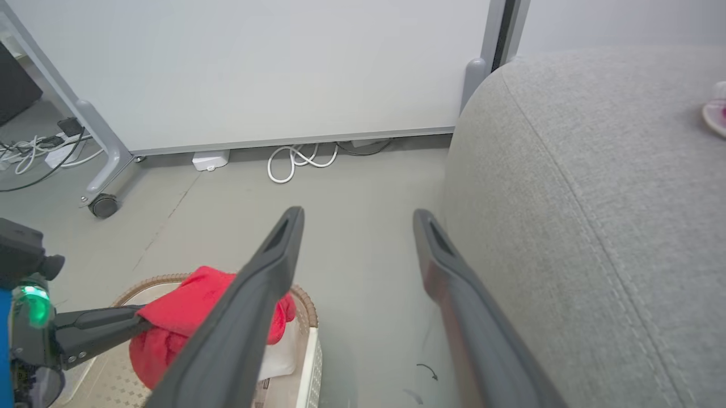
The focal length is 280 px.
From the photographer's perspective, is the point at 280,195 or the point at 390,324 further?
the point at 280,195

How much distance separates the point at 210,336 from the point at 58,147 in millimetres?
1434

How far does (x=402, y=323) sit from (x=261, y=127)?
0.565 metres

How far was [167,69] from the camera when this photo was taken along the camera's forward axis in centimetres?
60.3

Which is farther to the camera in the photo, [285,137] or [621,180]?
[285,137]

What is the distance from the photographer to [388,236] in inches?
22.63

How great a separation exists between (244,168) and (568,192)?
0.771 meters

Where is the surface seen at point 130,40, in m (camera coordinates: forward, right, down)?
(0.558, -0.485, -0.337)

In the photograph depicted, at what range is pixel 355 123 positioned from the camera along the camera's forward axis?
690mm

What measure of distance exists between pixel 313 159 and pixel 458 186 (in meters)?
0.500

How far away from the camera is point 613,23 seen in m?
0.502

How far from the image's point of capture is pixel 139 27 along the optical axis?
539mm

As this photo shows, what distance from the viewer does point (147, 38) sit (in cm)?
55.5

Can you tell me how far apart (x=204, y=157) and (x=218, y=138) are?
0.096m

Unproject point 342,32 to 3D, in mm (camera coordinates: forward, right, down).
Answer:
(543, -36, -332)

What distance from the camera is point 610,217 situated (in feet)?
0.508

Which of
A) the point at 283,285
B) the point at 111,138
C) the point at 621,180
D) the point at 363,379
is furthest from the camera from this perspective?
the point at 111,138

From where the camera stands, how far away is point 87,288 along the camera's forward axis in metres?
0.557

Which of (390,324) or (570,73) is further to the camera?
(390,324)

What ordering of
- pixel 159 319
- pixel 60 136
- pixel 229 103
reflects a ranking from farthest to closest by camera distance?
1. pixel 60 136
2. pixel 229 103
3. pixel 159 319

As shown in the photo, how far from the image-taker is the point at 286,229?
9.3 centimetres

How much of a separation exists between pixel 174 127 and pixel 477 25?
749mm

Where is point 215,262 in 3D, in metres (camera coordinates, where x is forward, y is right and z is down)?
(0.569, -0.301, 0.129)
